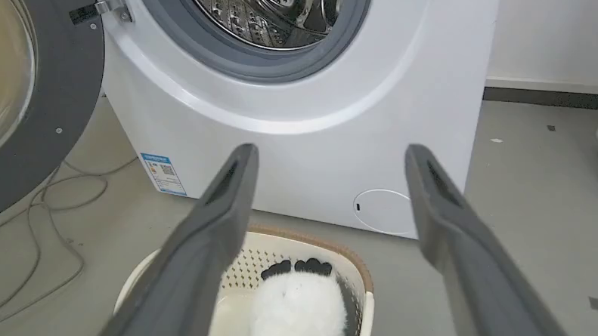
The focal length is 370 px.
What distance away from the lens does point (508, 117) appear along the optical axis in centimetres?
89.2

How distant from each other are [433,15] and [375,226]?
15.18 inches

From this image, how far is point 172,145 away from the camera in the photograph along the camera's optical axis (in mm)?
697

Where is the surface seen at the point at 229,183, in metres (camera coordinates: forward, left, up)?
(0.099, 0.018, -0.004)

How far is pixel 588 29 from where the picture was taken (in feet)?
2.443

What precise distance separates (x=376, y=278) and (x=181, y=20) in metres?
0.513

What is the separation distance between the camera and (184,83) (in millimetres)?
602

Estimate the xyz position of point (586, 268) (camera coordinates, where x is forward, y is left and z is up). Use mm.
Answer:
(586, -471, -166)

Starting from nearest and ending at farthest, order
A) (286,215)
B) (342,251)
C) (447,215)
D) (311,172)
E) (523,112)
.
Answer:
(447,215) → (342,251) → (311,172) → (286,215) → (523,112)

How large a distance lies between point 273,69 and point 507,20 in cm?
61.2

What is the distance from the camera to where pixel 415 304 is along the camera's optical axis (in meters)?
0.595

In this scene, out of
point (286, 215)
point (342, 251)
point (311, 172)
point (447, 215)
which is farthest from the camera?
point (286, 215)

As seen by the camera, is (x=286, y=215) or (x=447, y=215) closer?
(x=447, y=215)

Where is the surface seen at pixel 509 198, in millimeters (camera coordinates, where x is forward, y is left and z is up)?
(717, -418, -60)

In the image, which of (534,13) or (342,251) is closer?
(342,251)

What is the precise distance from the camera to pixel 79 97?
0.528m

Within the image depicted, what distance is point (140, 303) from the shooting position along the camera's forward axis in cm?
7.0

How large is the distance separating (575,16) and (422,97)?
1.918 ft

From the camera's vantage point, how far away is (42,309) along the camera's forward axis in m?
0.699

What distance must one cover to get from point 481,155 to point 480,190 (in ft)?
0.350

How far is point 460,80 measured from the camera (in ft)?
1.362

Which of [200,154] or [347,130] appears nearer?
[347,130]

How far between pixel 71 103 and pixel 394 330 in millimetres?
567
